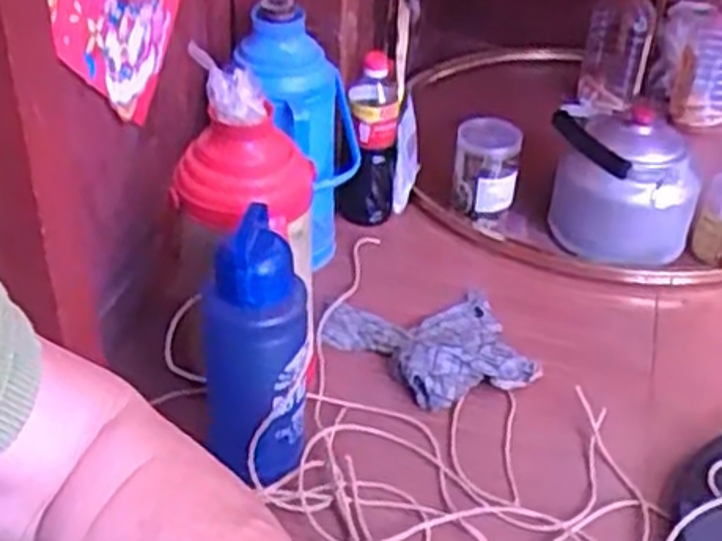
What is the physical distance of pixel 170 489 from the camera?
1.128ft

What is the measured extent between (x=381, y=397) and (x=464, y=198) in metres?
0.395

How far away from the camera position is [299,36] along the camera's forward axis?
1139 mm

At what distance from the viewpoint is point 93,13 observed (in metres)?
0.923

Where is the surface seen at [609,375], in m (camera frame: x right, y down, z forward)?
(0.308, 0.130, 1.149)

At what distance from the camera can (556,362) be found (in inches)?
46.62

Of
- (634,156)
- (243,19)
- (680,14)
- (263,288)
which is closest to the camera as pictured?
(263,288)

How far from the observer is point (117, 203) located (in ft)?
3.537

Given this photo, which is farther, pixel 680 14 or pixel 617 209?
pixel 680 14

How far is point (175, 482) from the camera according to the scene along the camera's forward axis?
0.348 metres

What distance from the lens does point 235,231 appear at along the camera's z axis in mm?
887

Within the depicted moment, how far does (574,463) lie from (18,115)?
71.4cm

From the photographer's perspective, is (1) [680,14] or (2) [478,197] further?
(1) [680,14]

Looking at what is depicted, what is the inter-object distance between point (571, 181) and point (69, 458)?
43.40 inches

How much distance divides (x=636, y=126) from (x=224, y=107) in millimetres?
631

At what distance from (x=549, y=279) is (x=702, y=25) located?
1.993ft

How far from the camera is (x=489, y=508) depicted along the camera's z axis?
3.284ft

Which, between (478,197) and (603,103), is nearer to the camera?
(478,197)

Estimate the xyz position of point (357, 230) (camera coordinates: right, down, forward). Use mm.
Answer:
(-5, -60, 1389)

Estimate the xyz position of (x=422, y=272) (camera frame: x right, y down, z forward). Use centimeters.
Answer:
(8.8, 0.3, 134.2)

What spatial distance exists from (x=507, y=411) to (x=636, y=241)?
1.262 feet

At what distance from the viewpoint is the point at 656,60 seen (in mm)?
1727

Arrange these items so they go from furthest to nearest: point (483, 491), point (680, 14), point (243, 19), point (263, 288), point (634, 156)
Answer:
point (680, 14) > point (634, 156) > point (243, 19) > point (483, 491) > point (263, 288)
